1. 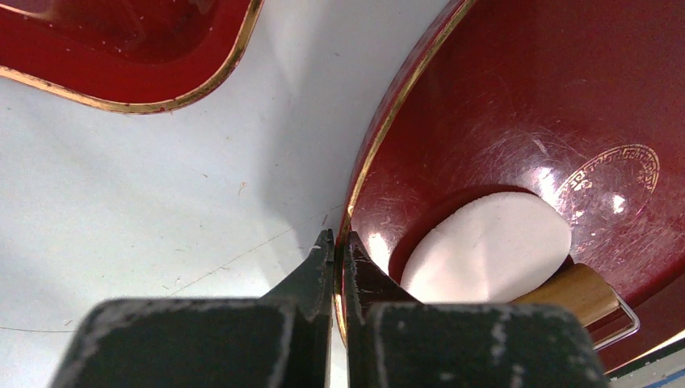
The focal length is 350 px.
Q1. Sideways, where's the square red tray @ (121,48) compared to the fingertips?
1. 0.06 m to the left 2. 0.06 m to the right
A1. 1.

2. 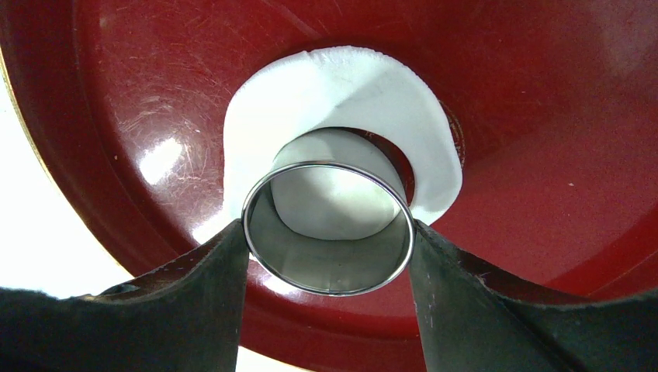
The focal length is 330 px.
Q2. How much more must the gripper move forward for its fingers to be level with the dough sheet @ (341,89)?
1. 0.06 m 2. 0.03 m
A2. 2.

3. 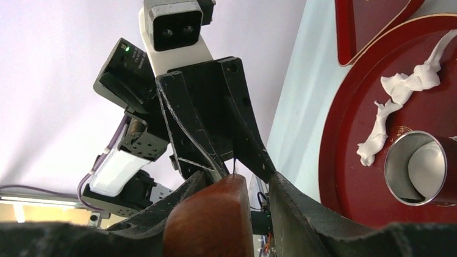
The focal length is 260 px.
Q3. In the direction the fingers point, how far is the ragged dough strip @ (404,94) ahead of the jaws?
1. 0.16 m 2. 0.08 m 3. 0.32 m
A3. 1.

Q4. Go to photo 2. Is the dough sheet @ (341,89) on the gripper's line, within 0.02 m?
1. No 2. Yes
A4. 1.

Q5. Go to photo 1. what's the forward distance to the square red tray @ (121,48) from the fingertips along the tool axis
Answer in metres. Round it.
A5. 0.01 m

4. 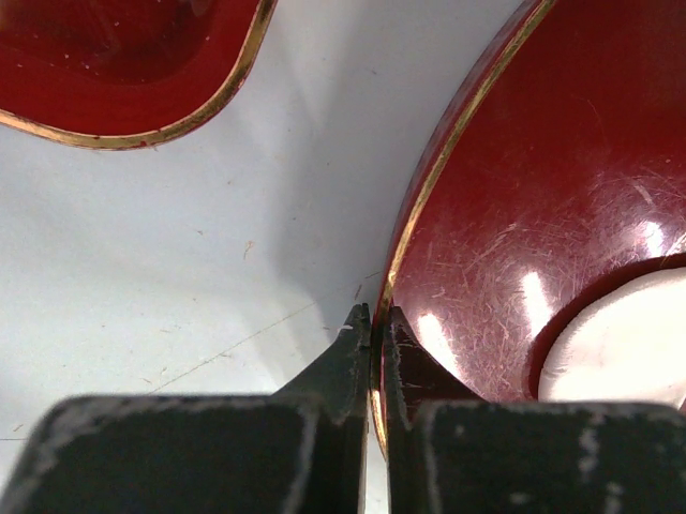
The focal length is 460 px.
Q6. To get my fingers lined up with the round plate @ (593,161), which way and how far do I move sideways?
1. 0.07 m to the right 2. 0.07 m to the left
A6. 1.

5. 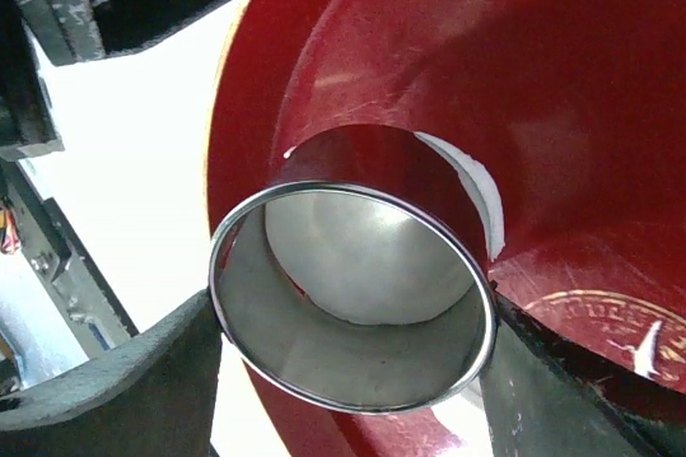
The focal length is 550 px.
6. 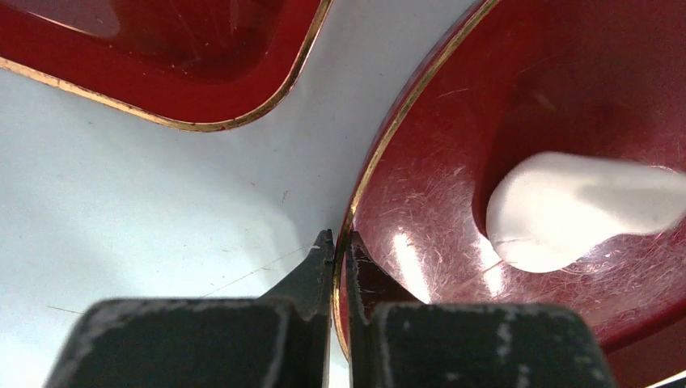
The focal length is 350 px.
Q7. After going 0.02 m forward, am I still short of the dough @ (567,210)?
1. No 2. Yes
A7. 1.

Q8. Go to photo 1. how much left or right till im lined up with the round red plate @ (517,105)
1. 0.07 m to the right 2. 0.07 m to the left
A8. 1.

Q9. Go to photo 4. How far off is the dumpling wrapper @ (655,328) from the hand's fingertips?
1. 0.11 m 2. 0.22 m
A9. 1.

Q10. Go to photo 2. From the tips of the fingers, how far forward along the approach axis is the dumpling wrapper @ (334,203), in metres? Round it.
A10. 0.01 m

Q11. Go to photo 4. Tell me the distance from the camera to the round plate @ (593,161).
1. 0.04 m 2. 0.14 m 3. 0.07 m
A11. 2.

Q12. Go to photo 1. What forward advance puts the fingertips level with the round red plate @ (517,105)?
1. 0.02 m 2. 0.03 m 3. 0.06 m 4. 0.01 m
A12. 2.

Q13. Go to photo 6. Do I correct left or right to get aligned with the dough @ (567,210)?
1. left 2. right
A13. 2.

